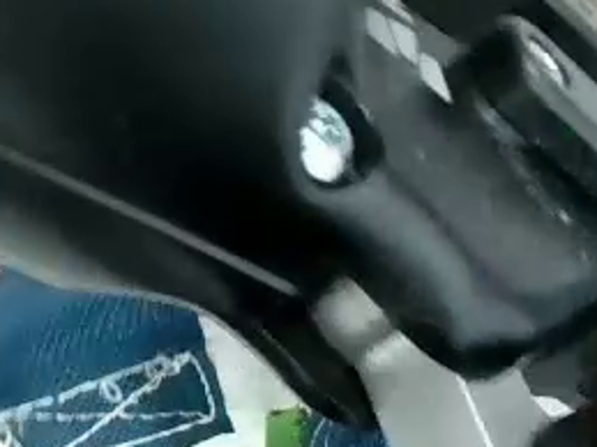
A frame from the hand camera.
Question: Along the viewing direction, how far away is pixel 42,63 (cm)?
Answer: 6.0 cm

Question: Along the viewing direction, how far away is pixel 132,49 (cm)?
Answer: 6.1 cm

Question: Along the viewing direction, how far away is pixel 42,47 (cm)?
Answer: 6.0 cm

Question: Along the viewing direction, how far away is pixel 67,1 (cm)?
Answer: 5.8 cm

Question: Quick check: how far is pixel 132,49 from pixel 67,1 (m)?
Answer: 0.006 m

